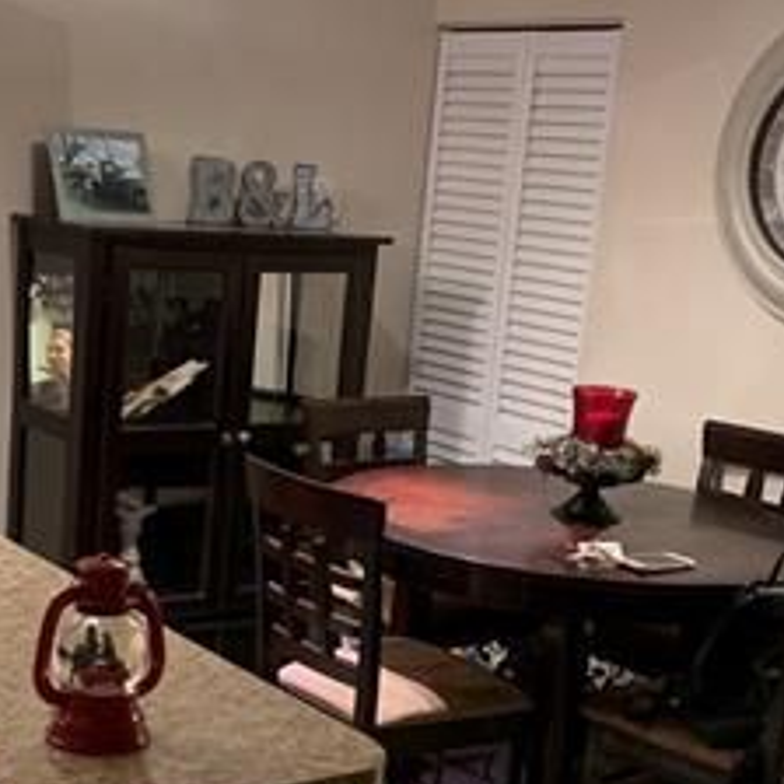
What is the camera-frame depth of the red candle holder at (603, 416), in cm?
330.1
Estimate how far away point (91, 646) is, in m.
1.53
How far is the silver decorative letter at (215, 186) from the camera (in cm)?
431.2
